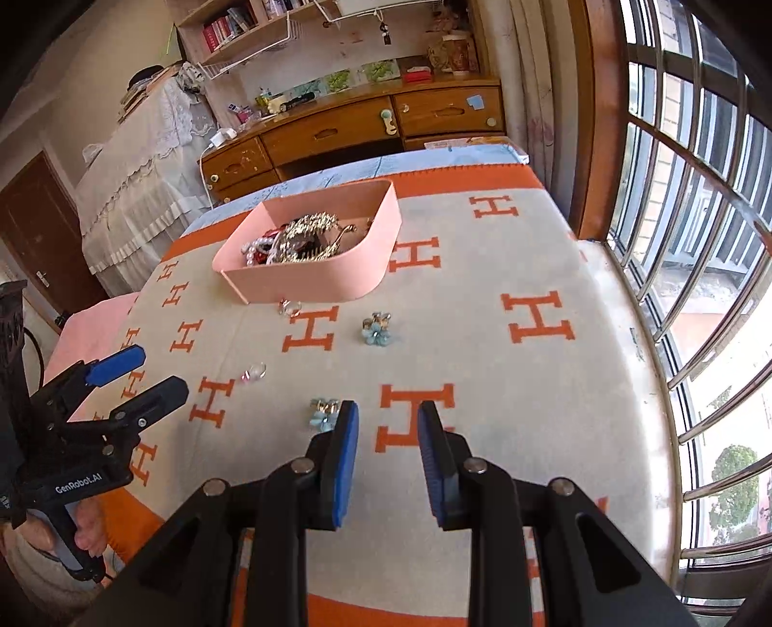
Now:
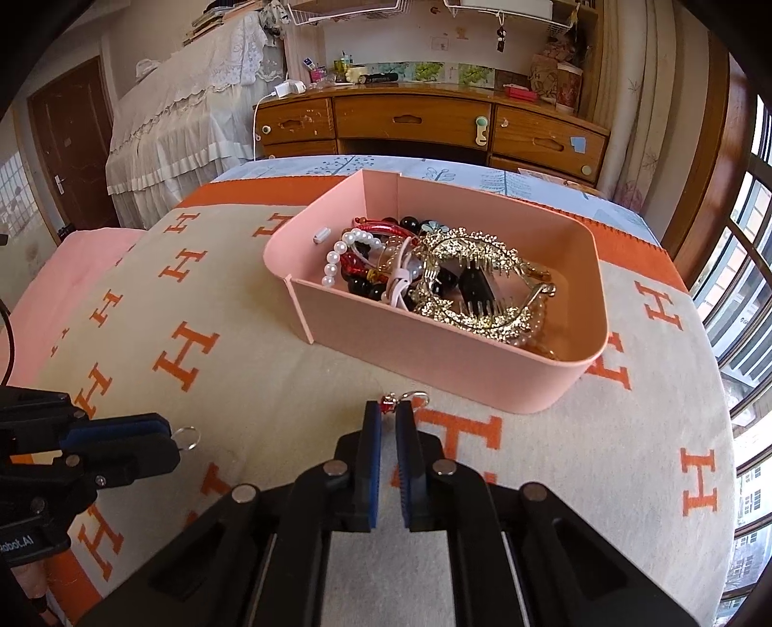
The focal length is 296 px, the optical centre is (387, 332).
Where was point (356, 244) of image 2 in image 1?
[261, 246]
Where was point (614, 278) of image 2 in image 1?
[446, 202]
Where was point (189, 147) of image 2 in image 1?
[153, 212]
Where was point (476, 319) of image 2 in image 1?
[309, 258]
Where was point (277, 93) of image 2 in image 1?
[214, 144]
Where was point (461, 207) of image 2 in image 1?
[319, 202]
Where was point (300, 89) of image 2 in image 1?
[232, 135]
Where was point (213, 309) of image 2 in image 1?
[198, 309]
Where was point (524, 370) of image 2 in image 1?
[319, 270]
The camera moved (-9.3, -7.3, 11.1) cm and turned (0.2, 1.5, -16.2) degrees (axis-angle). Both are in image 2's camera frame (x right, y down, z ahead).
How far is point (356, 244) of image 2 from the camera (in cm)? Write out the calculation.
In image 1: (261, 246)
Lens distortion: too large to triangulate
Estimated depth ≈ 17.6 cm
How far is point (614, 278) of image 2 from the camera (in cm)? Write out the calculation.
In image 1: (446, 202)
Lens distortion: too large to triangulate
Estimated depth ≈ 18.9 cm
